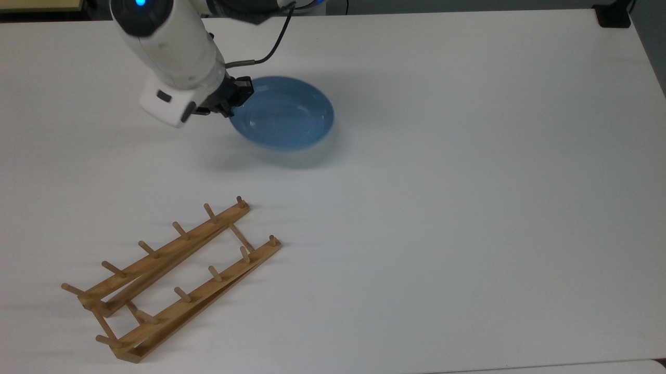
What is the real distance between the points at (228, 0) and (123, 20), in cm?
12.1
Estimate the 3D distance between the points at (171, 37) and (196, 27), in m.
0.041
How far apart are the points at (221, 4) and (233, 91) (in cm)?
19.8
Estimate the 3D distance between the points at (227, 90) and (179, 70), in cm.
14.1
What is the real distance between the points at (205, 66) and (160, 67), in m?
0.062
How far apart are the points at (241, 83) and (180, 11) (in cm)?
24.9
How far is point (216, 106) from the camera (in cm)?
76.9
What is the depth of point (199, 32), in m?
0.538
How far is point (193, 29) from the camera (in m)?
0.526
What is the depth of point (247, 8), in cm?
54.5
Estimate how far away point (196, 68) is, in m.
0.580
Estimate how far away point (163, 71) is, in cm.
56.0
